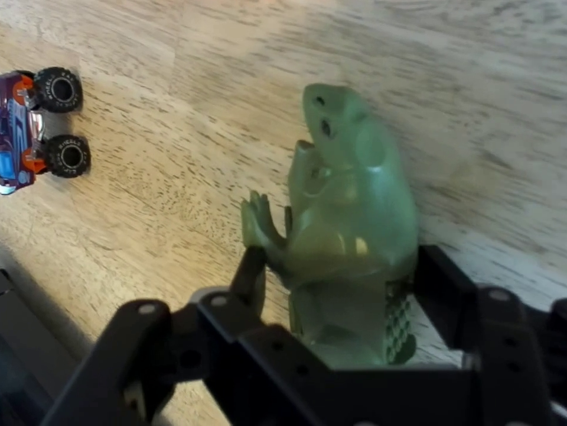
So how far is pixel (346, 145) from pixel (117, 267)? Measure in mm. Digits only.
206
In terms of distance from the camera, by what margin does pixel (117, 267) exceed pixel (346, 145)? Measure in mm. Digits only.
147
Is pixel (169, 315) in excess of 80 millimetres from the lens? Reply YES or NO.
YES.
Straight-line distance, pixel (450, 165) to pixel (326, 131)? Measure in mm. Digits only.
51
